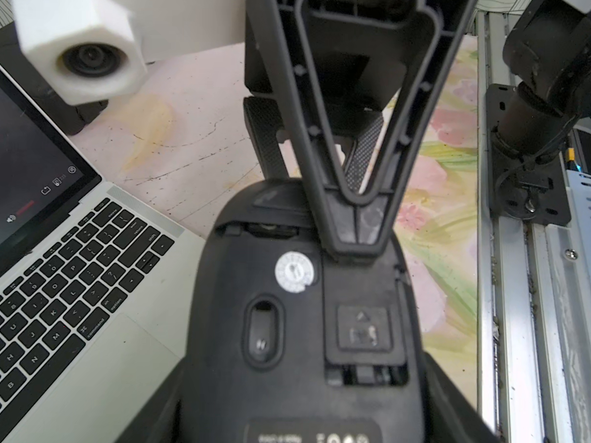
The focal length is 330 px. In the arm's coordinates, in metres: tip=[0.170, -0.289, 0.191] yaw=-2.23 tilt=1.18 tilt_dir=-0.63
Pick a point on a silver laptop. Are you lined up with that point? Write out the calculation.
Silver laptop: at (17, 281)
Spot straight below the gripper: (303, 372)
Error right in the image: about -0.266 m
Error up in the image: about 0.109 m
Image right, in the arm's axes = (cos(yaw), sin(yaw)) = (cos(-2.23), sin(-2.23)) = (-0.612, -0.790)
Image up, in the arm's axes = (-sin(yaw), cos(yaw)) = (0.790, -0.612)
Move = error right * image right + error up * image up = -0.266 * (-0.612, -0.790) + 0.109 * (0.790, -0.612) = (0.249, 0.143) m
Goal = tip + move = (0.170, -0.289) + (0.249, 0.143) = (0.419, -0.146) m
Distance to move = sqrt(0.249^2 + 0.143^2) = 0.287 m
Lined up (within 0.02 m)? 0.287 >= 0.02, so no
